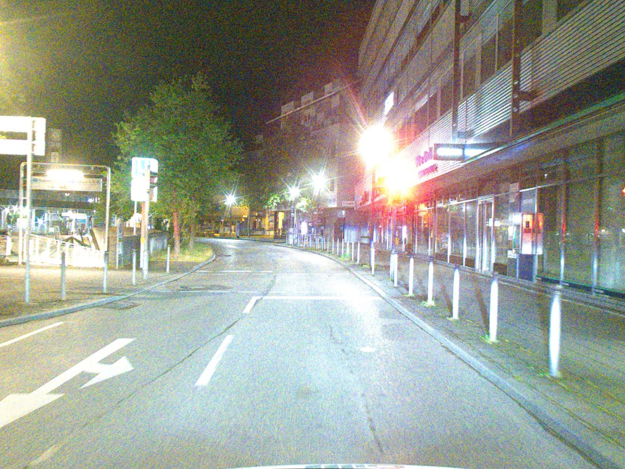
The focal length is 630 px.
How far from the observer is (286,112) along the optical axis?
76783 millimetres

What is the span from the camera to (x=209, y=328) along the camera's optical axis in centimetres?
986

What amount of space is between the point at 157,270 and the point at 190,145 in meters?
5.88

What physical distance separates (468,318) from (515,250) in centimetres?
768

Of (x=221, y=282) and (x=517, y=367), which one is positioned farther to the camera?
(x=221, y=282)

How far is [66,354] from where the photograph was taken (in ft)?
25.6

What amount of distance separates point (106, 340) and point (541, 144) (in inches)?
422

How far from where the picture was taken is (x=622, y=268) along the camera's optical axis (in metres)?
13.1

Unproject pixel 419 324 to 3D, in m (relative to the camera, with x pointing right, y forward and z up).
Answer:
(1.76, 10.37, -1.42)

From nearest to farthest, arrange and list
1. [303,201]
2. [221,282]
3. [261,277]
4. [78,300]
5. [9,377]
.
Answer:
[9,377] < [78,300] < [221,282] < [261,277] < [303,201]

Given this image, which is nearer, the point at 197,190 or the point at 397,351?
the point at 397,351

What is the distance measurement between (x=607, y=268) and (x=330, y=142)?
50.1 m

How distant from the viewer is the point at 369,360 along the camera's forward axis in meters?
7.48

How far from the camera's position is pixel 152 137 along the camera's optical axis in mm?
26213

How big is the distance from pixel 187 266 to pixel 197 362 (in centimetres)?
1687

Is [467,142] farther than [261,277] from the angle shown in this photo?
No

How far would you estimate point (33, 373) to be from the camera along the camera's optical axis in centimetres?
674

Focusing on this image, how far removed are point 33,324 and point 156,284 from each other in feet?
22.8

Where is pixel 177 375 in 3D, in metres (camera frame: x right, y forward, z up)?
(-1.43, 6.76, -1.43)

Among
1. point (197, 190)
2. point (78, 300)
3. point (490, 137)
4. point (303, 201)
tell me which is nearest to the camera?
point (78, 300)

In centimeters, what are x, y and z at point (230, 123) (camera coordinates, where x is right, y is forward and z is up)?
(-476, 3668, 615)

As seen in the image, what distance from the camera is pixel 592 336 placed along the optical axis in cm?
890

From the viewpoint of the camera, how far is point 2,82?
15120 millimetres
